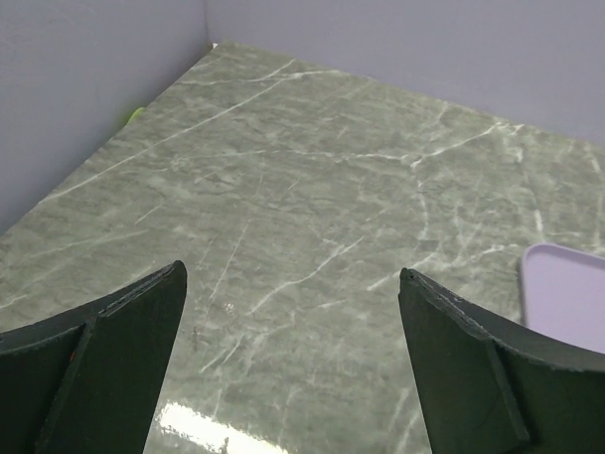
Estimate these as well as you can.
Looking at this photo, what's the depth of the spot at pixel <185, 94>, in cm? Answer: 48.8cm
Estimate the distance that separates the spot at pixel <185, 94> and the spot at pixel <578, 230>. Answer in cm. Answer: 47.9cm
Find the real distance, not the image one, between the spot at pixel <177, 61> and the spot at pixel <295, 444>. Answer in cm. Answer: 49.6cm
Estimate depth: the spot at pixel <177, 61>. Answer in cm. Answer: 53.6cm
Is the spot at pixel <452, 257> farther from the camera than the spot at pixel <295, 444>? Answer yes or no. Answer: yes
